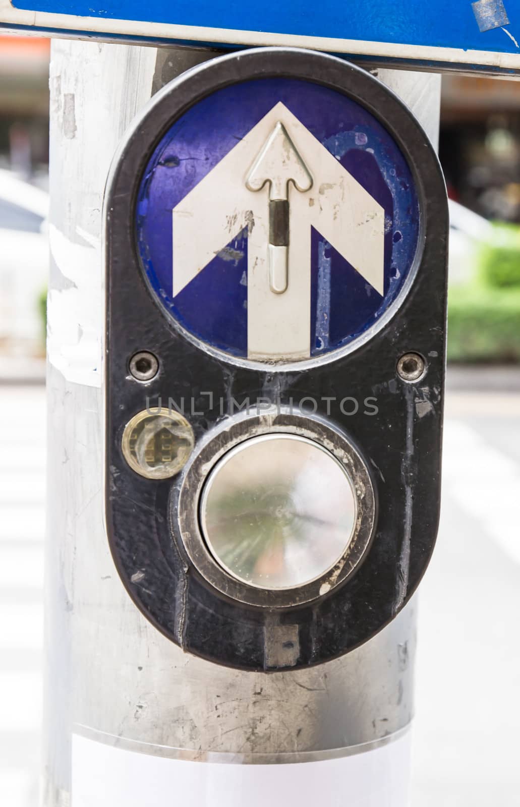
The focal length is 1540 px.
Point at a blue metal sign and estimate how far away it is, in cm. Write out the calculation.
Position in the image: (279, 221)
Endpoints: (167, 134), (390, 310)
Apparent size = √((390 − 167)² + (310 − 134)²) = 284 px
Physical size ≈ 10.2 cm
Depth = focal length × physical size / apparent size = 1540 × 10.2 / 284 = 55.3 cm
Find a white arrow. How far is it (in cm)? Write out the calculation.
Position in the image: (252, 212)
Endpoints: (276, 105), (281, 359)
Apparent size = √((281 − 276)² + (359 − 105)²) = 254 px
Physical size ≈ 9.2 cm
Depth = focal length × physical size / apparent size = 1540 × 9.2 / 254 = 55.8 cm
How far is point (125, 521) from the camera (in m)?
0.555
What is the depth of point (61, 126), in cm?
62.9
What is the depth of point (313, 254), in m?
0.557
